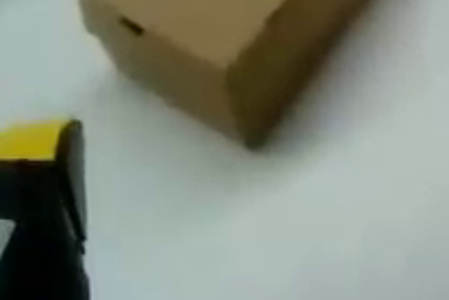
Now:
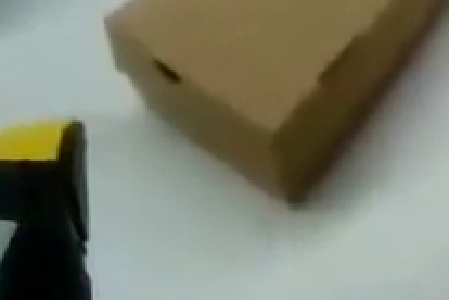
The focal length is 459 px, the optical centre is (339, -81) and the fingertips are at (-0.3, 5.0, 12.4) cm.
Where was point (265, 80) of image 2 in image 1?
[217, 27]
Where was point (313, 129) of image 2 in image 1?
[263, 71]
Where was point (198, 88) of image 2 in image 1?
[159, 37]
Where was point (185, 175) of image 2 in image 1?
[153, 128]
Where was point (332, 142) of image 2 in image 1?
[287, 88]
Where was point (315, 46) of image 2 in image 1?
out of view
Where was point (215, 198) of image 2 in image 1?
[182, 147]
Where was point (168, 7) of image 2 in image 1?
out of view
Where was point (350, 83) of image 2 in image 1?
[294, 27]
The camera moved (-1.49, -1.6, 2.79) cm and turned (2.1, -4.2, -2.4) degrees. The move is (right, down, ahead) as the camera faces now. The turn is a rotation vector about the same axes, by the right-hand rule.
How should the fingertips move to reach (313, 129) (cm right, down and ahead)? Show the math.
Match in image 1: (263, 71)
Lens distortion: too large to triangulate
Depth ~ 23.5 cm
Right of the camera ~ -1.4 cm
Down from the camera ~ 11.6 cm
From the fingertips = (right, down, depth) - fingertips = (-1.4, 11.6, 23.5) - (-0.3, 5.0, 12.4) = (-1.1, 6.6, 11.1) cm
Between the fingers? no
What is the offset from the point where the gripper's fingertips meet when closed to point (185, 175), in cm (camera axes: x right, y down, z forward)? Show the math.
Match in image 1: (153, 128)
Lens distortion: too large to triangulate
Depth ~ 26.6 cm
Right of the camera ~ -10.5 cm
Down from the camera ~ 17.4 cm
From the fingertips = (right, down, depth) - fingertips = (-10.5, 17.4, 26.6) - (-0.3, 5.0, 12.4) = (-10.2, 12.4, 14.2) cm
Between the fingers? no
